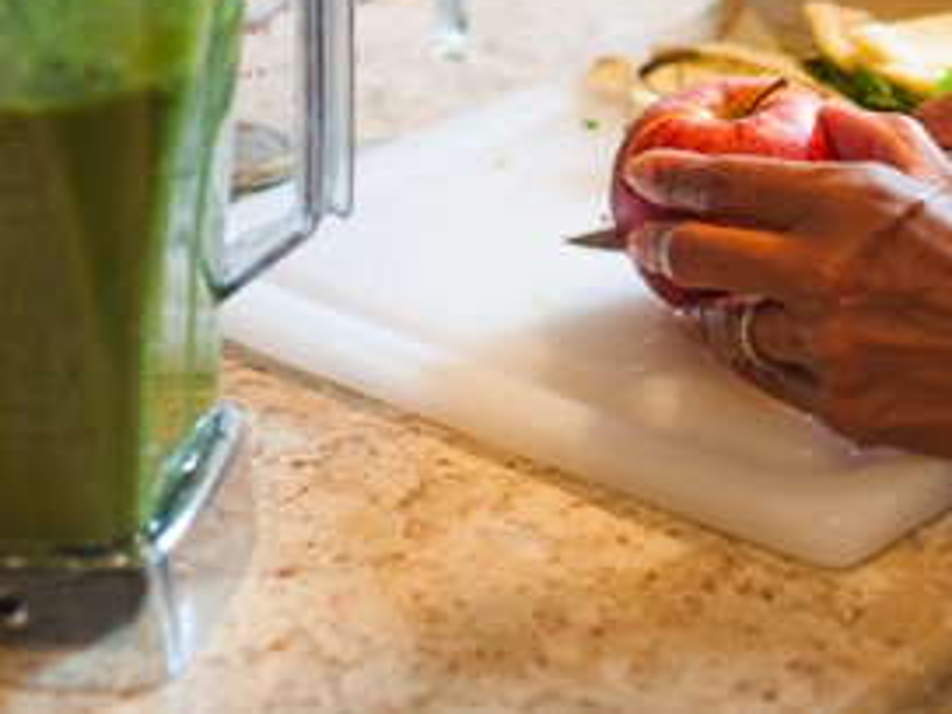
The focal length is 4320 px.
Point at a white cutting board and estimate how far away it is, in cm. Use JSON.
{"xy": [624, 369], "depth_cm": 144.4}
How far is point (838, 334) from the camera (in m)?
1.326
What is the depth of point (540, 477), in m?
1.386
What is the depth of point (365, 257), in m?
1.525
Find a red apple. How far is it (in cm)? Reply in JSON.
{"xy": [715, 134], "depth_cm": 146.0}
